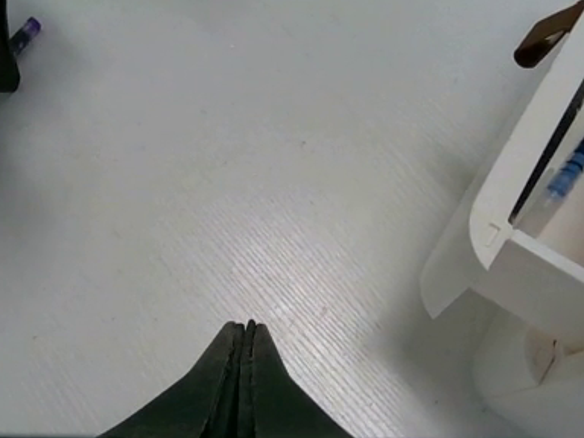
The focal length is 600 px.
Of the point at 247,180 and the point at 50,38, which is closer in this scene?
the point at 247,180

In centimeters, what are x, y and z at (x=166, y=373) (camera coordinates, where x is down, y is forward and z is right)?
(8.9, 33.7, -7.3)

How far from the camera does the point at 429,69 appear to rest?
0.424m

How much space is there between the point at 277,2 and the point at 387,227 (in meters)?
0.187

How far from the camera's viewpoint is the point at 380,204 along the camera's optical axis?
38.3 cm

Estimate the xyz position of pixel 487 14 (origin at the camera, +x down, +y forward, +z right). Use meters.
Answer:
(-0.146, 0.444, 0.140)

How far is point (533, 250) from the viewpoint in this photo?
21.4 centimetres

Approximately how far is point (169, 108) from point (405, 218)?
0.172 m

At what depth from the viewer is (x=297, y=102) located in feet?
1.346

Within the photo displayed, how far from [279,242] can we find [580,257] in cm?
16.9

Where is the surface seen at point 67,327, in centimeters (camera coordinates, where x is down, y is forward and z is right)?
(6.4, 34.5, -13.3)

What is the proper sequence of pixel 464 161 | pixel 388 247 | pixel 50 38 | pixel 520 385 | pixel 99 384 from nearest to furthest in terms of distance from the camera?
1. pixel 520 385
2. pixel 99 384
3. pixel 388 247
4. pixel 464 161
5. pixel 50 38

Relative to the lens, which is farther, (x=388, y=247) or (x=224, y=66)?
(x=224, y=66)

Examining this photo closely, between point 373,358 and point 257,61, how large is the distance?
216mm

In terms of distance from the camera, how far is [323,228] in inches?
14.78

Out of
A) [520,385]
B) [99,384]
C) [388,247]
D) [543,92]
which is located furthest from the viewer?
[388,247]

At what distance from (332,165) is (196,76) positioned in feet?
0.370

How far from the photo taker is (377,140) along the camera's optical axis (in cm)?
40.1

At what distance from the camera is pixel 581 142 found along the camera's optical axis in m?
0.301

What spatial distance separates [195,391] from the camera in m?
0.097

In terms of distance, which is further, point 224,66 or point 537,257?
point 224,66

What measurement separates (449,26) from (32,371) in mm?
361

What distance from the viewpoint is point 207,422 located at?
0.083 metres
